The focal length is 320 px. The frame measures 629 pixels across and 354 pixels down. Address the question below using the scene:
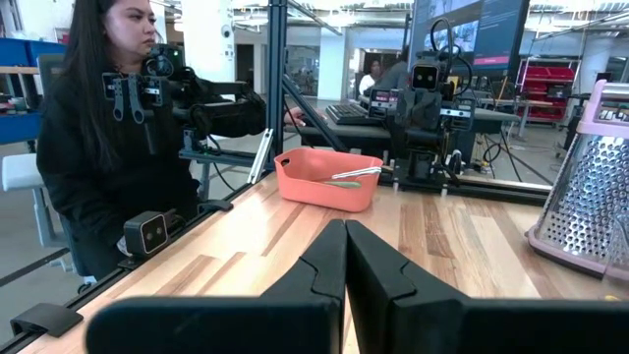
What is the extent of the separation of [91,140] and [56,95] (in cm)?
10.5

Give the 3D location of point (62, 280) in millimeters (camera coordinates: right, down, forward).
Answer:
(-1098, 438, 1375)

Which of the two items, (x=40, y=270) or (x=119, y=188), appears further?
(x=40, y=270)

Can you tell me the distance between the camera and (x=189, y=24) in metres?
3.522

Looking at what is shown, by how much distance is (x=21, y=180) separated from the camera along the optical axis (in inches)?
46.49

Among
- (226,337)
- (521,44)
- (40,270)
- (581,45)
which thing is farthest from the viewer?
(581,45)

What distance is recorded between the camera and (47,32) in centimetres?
251.9

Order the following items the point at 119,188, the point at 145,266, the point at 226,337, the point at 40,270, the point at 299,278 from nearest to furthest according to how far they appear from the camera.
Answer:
the point at 226,337 < the point at 299,278 < the point at 145,266 < the point at 119,188 < the point at 40,270

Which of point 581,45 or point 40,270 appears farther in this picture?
point 581,45

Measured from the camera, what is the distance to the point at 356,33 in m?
4.100

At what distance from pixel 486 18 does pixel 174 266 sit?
41.67 inches

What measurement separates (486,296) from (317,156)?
43.1 centimetres

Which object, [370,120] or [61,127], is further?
[370,120]

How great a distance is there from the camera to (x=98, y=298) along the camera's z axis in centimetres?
34.6

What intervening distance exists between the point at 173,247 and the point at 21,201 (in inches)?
93.78

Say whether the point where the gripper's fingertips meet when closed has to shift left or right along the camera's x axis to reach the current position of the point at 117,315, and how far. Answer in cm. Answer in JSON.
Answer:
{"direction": "left", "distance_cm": 3.2}

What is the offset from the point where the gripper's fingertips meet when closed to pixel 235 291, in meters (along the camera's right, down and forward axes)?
(-0.104, 0.112, 0.264)

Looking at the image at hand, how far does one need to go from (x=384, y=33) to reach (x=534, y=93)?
2.129m

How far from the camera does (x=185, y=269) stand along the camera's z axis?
1.332 ft

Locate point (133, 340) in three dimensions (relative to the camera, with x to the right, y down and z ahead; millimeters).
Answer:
(-20, 17, 34)

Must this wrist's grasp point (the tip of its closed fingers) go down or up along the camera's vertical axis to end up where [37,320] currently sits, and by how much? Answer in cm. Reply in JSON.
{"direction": "down", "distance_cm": 11.6}

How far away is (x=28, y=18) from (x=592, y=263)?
3539 millimetres

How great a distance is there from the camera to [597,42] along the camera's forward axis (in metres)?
3.860

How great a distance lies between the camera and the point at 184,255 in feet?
1.435

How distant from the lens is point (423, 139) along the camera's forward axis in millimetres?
708

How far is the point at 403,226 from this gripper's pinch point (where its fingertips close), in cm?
47.9

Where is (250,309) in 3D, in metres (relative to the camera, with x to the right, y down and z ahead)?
(-0.007, 0.014, 0.034)
